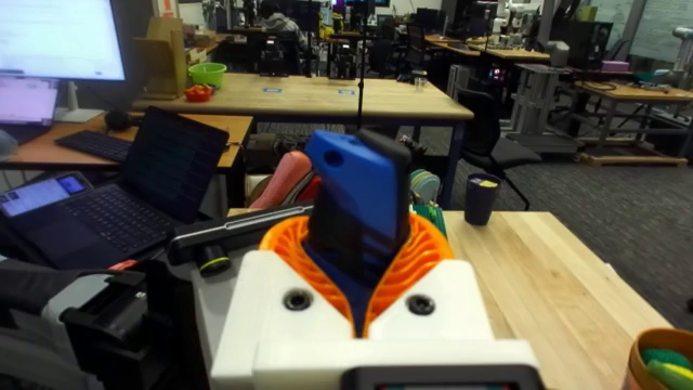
Q1. So how far away from us is pixel (252,244) in this picture? Answer in inches.
A1. 9 in

Q2. Quick one: depth of pixel (355,113)? Answer in inches.
A2. 78 in

Q3. Please determine how far apart pixel (252,244) and pixel (212,249) are. Answer in inches.
A3. 1 in

